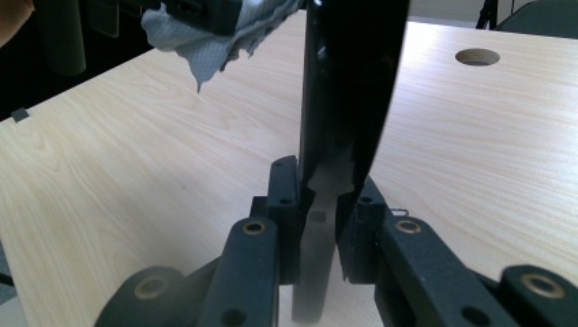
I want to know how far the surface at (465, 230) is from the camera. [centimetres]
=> ~21.4 cm
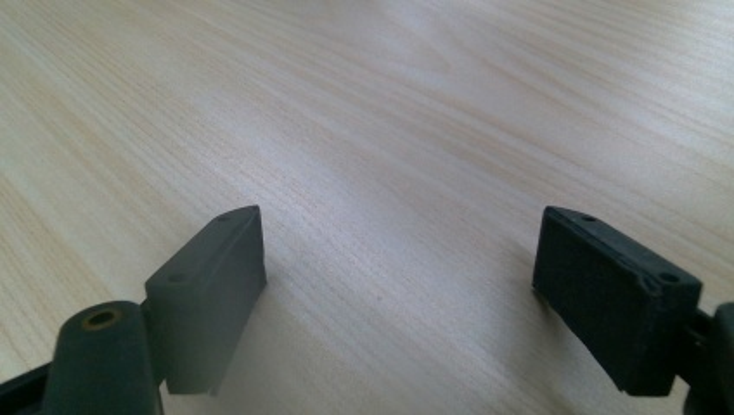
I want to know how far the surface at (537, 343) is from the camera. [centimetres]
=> ~9.7 cm
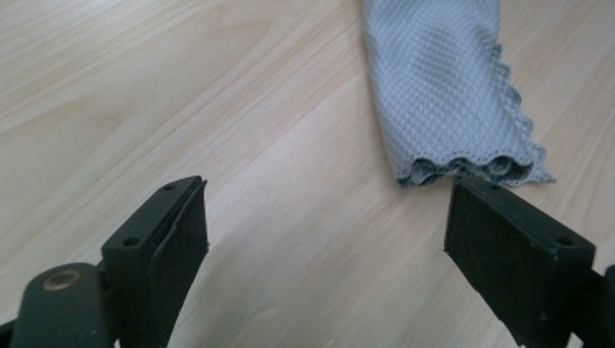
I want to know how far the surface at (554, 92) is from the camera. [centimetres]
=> ~17.7 cm
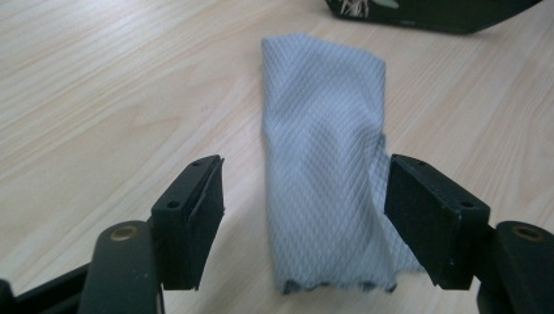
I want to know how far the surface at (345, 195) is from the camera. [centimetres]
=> ~11.6 cm
